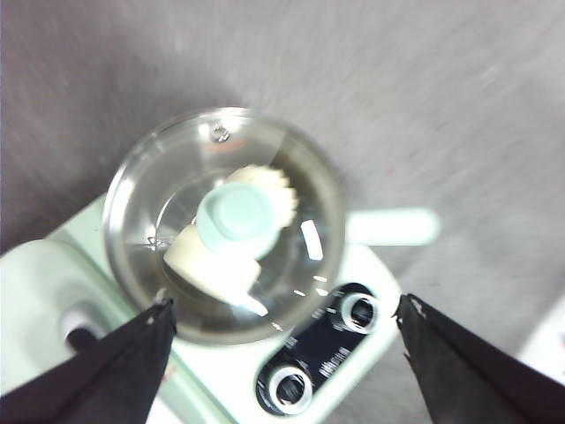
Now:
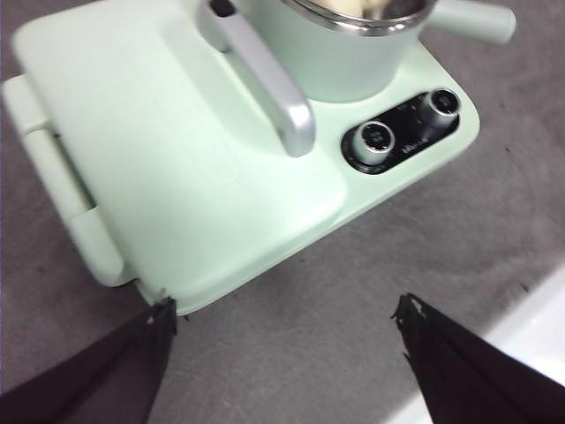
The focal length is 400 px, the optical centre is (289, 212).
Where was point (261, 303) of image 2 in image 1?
out of view
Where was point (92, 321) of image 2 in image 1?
out of view
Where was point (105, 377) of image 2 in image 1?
on the gripper
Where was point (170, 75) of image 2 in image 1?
hidden
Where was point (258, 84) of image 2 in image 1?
out of view
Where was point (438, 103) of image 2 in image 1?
[355, 318]
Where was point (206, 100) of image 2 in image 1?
out of view
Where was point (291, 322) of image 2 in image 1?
out of view
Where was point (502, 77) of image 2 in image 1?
[430, 187]
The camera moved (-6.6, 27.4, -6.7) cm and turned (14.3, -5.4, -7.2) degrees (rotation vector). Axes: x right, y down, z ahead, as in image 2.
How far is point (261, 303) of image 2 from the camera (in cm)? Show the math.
Same point in image 1: out of view, so can't triangulate
Estimated depth ≈ 34.5 cm
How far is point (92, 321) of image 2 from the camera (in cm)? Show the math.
Same point in image 1: out of view, so can't triangulate
Estimated depth ≈ 31.8 cm
